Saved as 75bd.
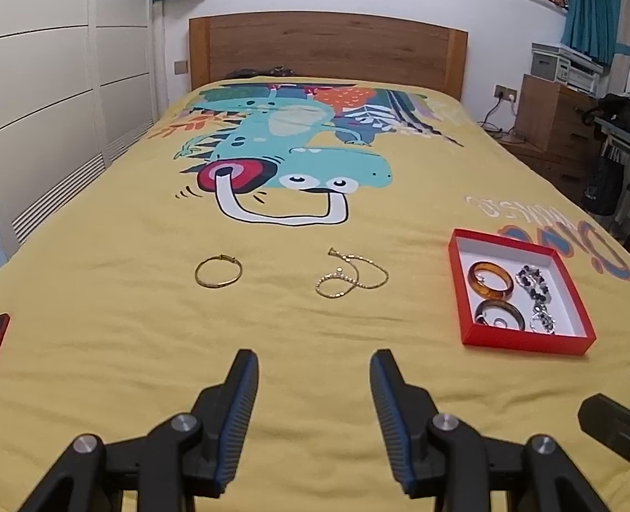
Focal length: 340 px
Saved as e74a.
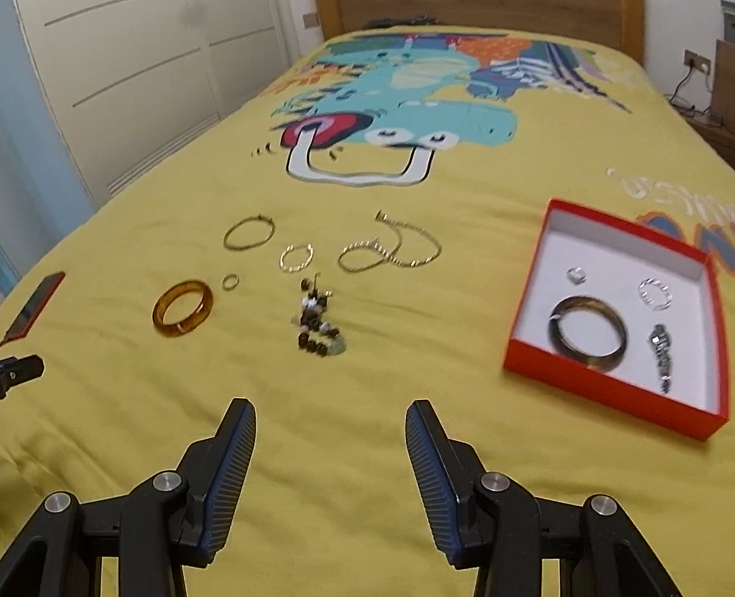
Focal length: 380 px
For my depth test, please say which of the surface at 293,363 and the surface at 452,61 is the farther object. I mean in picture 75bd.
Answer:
The surface at 452,61
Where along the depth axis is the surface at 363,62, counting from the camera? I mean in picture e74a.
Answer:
1168 mm
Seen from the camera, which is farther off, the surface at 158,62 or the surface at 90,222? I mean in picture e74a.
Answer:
The surface at 158,62
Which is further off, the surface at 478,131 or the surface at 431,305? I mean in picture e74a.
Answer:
The surface at 478,131
